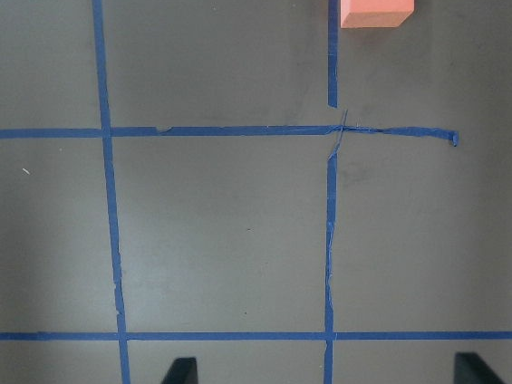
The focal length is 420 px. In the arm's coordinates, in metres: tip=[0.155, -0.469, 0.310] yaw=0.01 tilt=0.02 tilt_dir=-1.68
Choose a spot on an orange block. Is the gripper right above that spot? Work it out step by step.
Orange block: at (361, 10)
Where the gripper would land: (305, 231)
Gap right in the image ≈ 0.051 m
Gap up in the image ≈ 0.210 m
Image right, in the arm's axes = (cos(yaw), sin(yaw)) = (cos(0.01), sin(0.01)) = (1.000, 0.010)
Image up, in the arm's axes = (-sin(yaw), cos(yaw)) = (-0.010, 1.000)
Move = gap right * image right + gap up * image up = 0.051 * (1.000, 0.010) + 0.210 * (-0.010, 1.000) = (0.049, 0.211) m
Target = tip + move = (0.155, -0.469) + (0.049, 0.211) = (0.204, -0.258) m
Length of the move = sqrt(0.049^2 + 0.211^2) = 0.217 m
Lined up (within 0.02 m)? 0.217 >= 0.02, so no
